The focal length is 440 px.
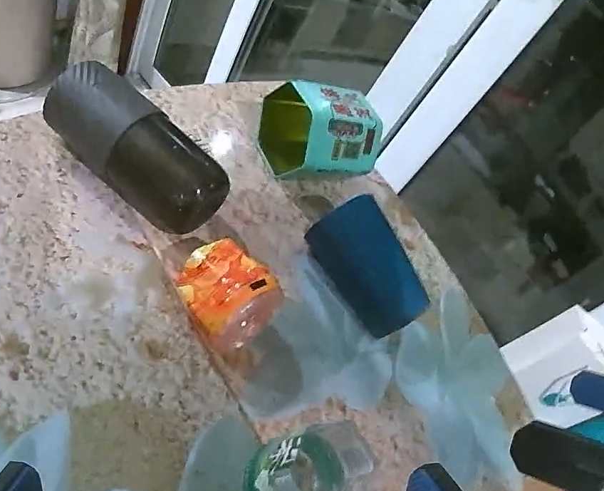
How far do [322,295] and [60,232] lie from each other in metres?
0.231

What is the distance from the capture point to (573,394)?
0.644 ft

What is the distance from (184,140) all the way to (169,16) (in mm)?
1429

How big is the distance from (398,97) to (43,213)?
2.452 ft

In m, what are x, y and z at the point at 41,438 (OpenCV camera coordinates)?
(-0.163, 0.116, 0.219)

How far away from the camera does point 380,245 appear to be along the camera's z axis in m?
0.371

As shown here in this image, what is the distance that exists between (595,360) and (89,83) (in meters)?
0.712

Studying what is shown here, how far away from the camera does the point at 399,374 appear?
1.255ft

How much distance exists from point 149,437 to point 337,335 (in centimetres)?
18.4

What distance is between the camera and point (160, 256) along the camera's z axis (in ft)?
1.115

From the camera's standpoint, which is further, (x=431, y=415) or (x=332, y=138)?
(x=332, y=138)

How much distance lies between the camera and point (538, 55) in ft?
2.171

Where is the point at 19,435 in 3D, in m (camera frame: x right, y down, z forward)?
(-0.176, 0.113, 0.213)

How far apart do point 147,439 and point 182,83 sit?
5.122 feet

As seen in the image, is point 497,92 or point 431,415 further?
point 497,92

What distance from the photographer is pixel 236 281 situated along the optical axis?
281 mm

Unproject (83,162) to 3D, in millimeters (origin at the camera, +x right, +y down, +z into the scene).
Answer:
(-194, -84, 362)

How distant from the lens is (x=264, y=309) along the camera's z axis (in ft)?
0.990

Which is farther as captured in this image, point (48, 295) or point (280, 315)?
point (280, 315)

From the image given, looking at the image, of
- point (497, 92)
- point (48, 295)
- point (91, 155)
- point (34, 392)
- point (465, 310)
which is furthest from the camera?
point (497, 92)

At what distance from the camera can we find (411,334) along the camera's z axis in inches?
16.47

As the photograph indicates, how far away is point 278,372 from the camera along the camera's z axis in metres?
0.327

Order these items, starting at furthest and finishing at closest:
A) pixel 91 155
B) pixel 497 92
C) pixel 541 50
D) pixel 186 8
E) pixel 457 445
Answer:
pixel 186 8 → pixel 497 92 → pixel 541 50 → pixel 457 445 → pixel 91 155
